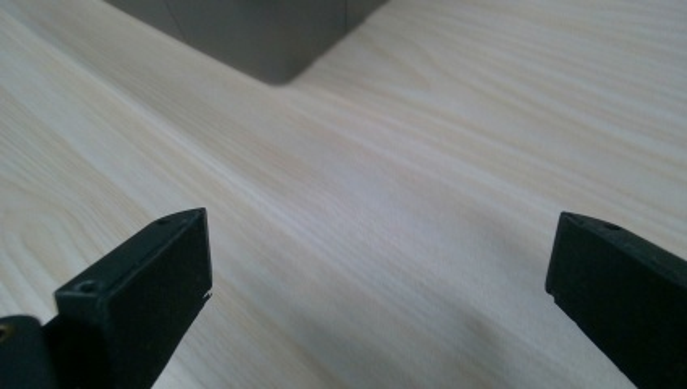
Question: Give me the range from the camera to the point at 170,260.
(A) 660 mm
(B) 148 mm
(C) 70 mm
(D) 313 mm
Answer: (C)

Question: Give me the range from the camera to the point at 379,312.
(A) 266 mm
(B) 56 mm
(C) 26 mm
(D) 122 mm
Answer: (D)

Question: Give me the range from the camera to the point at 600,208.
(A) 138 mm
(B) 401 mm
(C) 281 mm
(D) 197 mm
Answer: (A)

